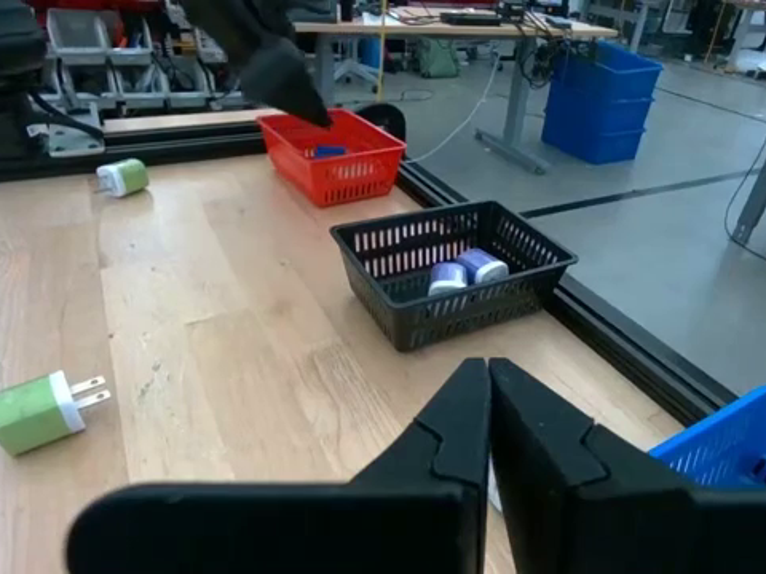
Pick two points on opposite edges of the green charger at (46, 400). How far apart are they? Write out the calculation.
Physical span ~ 3.3 cm
Opposite edges: (38, 378), (60, 438)
Apparent span = sqrt((60 - 38)**2 + (438 - 378)**2) = 64 px
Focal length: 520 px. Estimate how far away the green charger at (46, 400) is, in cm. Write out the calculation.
Depth = focal length * physical span / apparent span = 520 * 3.3 / 64 = 26.8 cm
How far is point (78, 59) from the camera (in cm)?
169.7
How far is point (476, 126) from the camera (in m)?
3.25
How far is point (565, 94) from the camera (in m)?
2.86
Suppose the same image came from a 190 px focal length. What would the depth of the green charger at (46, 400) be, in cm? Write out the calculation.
Depth = focal length * physical span / apparent span = 190 * 3.3 / 64 = 9.8 cm
